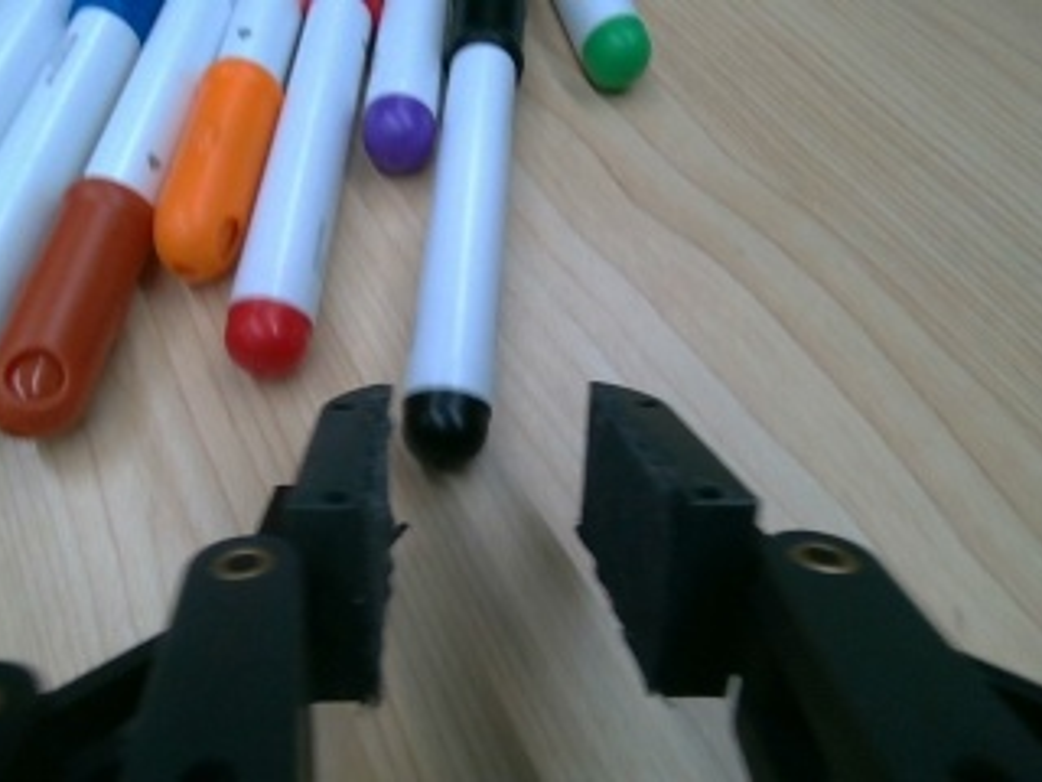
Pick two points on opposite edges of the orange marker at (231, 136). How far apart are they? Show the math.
Physical size ≈ 1.6 cm
Edge pixels: (187, 123), (268, 148)
Size in the image = √((268 − 187)² + (148 − 123)²) = 85 px
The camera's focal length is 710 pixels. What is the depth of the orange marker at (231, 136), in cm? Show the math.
Distance = focal length × physical size ÷ size in the image = 710 × 1.6 ÷ 85 = 13.4 cm
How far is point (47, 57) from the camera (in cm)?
14.5
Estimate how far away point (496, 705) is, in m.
0.11
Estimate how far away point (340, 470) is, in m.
0.07
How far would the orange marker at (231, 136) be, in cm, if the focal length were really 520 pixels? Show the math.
Distance = focal length × physical size ÷ size in the image = 520 × 1.6 ÷ 85 = 9.8 cm
